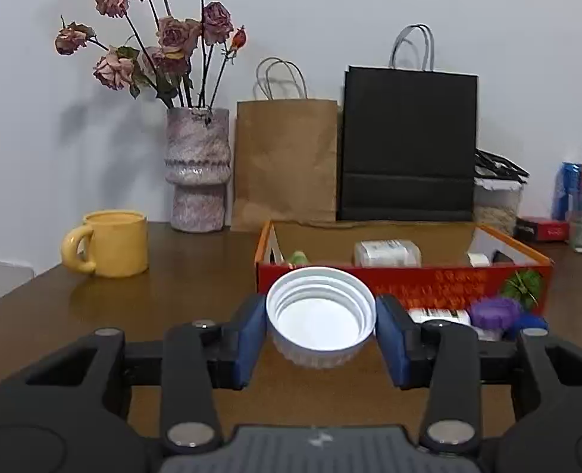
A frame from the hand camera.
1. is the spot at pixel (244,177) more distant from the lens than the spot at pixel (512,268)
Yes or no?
yes
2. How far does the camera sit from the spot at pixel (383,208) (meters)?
0.80 m
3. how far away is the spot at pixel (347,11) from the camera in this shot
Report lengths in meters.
0.83 m
